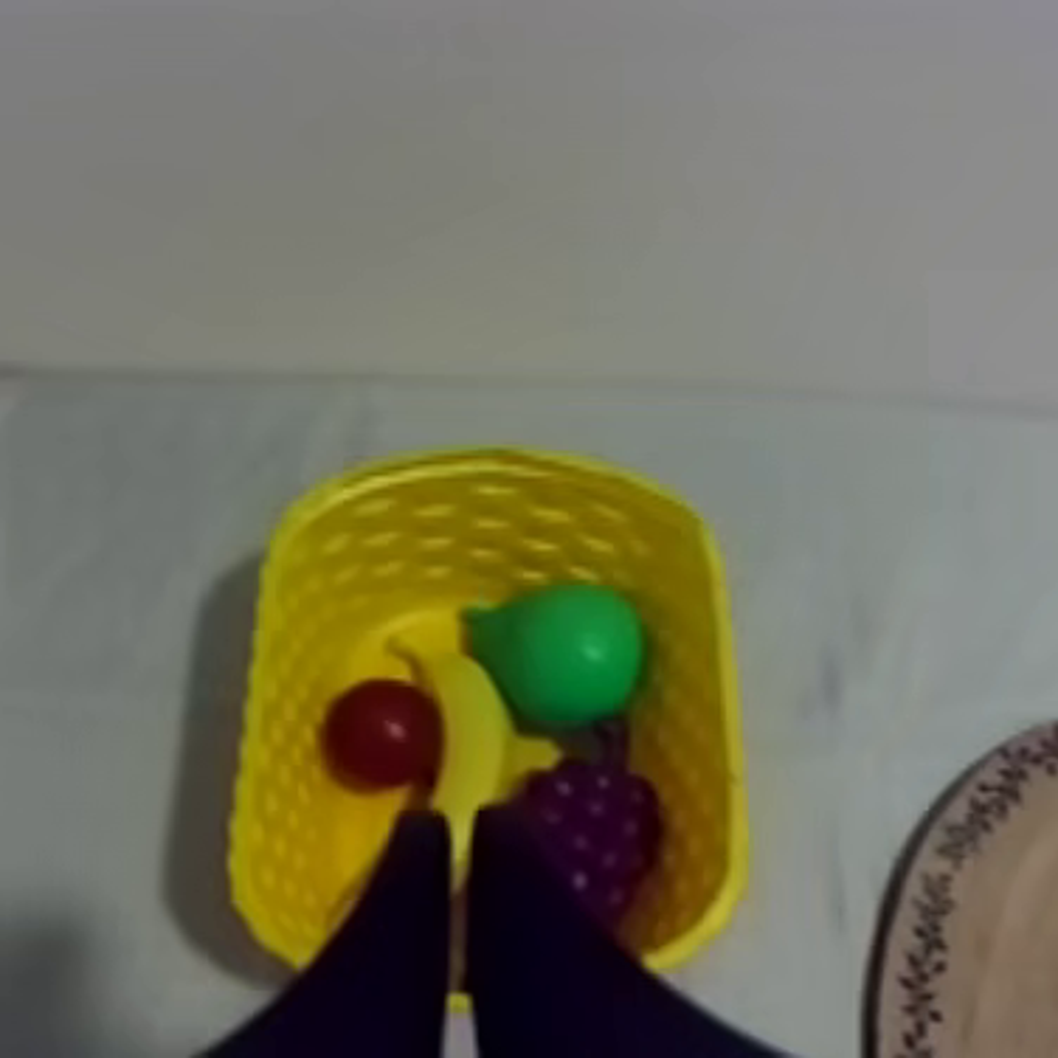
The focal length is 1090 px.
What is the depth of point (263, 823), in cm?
39.0
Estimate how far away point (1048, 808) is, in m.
0.473
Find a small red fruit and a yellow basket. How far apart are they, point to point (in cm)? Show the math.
Small red fruit: at (384, 713), depth: about 46.9 cm
Yellow basket: at (443, 530), depth: about 49.9 cm
Offset across the image: about 8.3 cm
Depth offset = 49.9 - 46.9 = 3.0 cm
Straight-line distance = sqrt(offset across the image^2 + depth offset^2) = sqrt(8.3^2 + 3.0^2) = 8.8 cm
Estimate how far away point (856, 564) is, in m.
0.563
